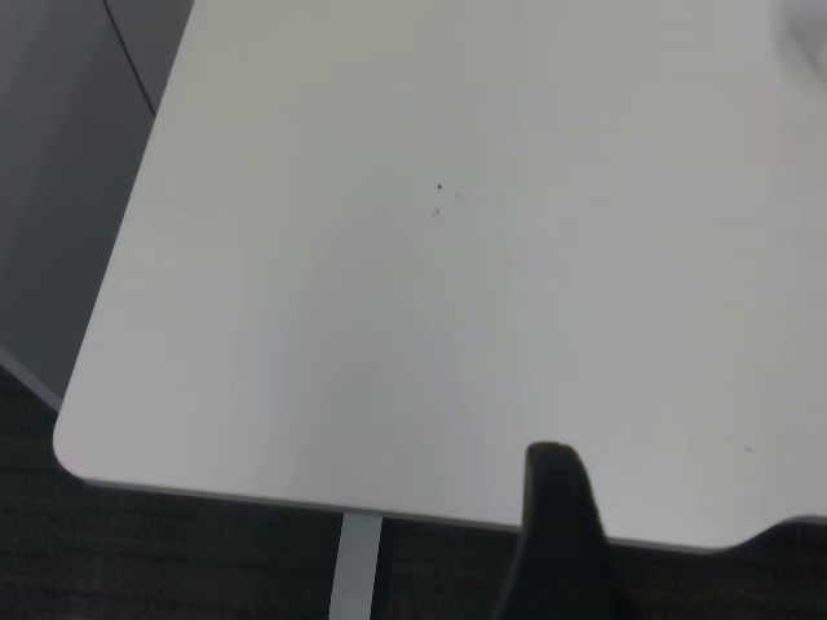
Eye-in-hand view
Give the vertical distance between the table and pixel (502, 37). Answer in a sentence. Relative to the table, the height of pixel (502, 37) is 0.000m.
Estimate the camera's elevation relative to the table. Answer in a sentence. The lens's height over the table is 0.459m.
